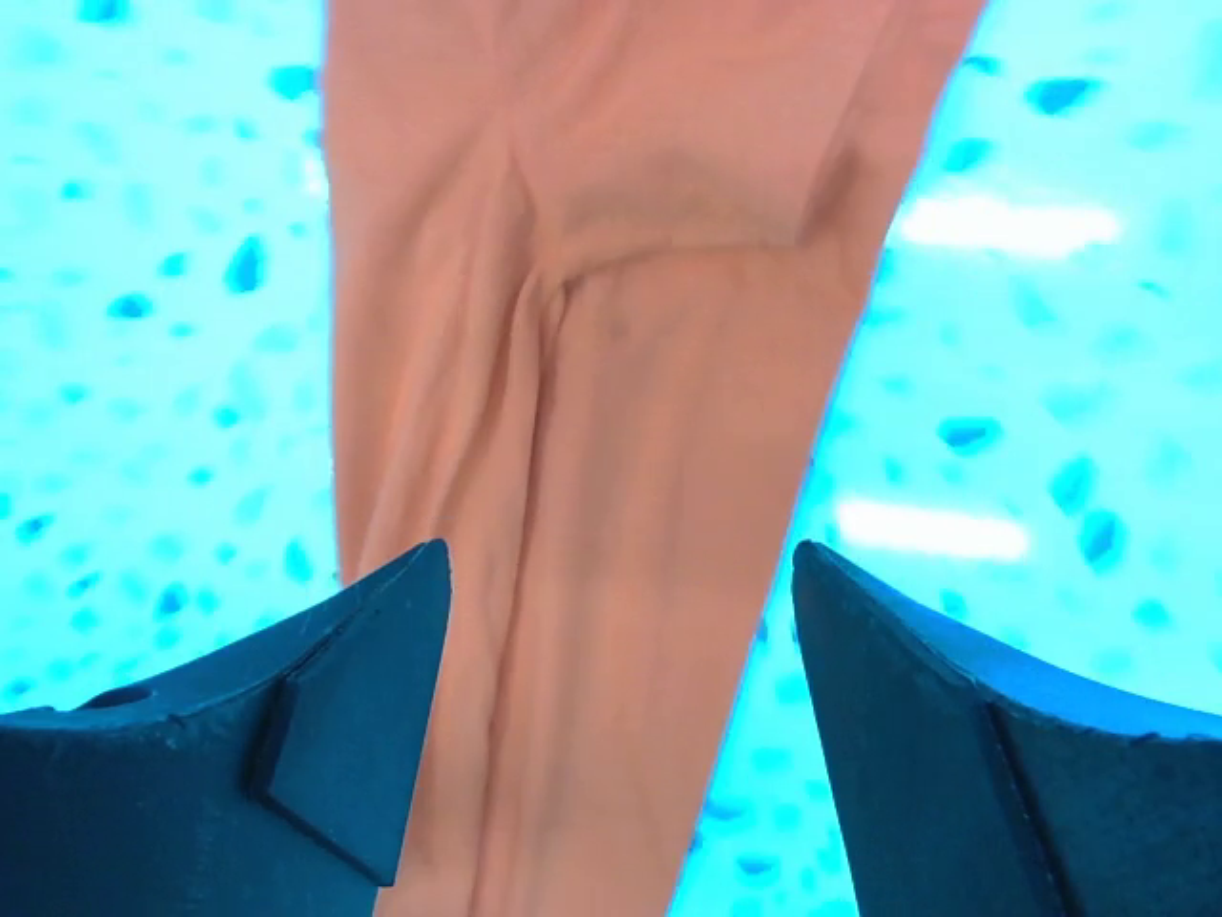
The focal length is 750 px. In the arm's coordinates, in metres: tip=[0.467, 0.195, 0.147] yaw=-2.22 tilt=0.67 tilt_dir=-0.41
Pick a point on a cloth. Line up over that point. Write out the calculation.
Cloth: pixel (613, 211)
Where the gripper would land: (690, 436)
Offset right in the image ≈ -0.026 m
Offset up in the image ≈ 0.078 m
Image right, in the arm's axes = (cos(yaw), sin(yaw)) = (cos(-2.22), sin(-2.22)) = (-0.605, -0.797)
Image up, in the arm's axes = (-sin(yaw), cos(yaw)) = (0.797, -0.605)
Move = offset right * image right + offset up * image up = -0.026 * (-0.605, -0.797) + 0.078 * (0.797, -0.605) = (0.078, -0.026) m
Goal = tip + move = (0.467, 0.195) + (0.078, -0.026) = (0.545, 0.169) m
Length of the move = sqrt(0.078^2 + (-0.026)^2) = 0.082 m
Already lined up (within 0.02 m)? 0.082 >= 0.02, so no
